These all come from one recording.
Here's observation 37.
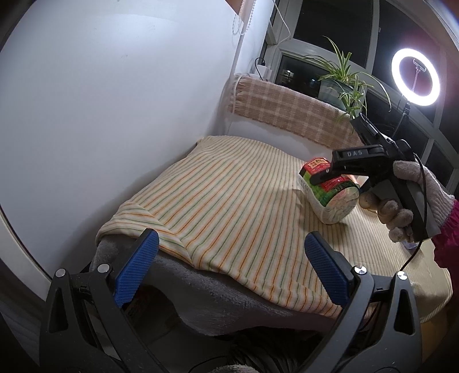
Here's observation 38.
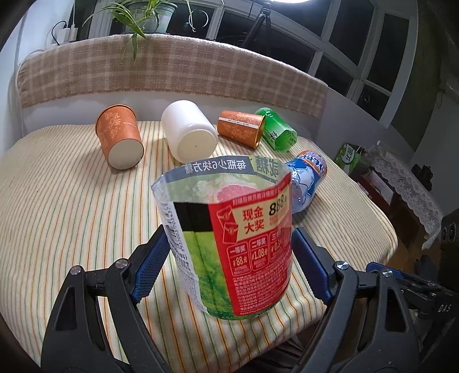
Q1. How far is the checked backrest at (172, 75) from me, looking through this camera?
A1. roughly 31.7cm

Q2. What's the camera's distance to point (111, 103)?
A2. roughly 30.3cm

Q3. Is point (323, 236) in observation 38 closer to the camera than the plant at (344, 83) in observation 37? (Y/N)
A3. Y

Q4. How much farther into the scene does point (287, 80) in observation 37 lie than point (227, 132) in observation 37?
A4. roughly 50.1cm

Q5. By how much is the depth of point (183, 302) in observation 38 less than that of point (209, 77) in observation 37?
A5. 27.2cm

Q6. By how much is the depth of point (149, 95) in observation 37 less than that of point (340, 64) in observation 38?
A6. 88.6cm

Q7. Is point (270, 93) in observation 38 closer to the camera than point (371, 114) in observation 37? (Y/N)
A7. Y

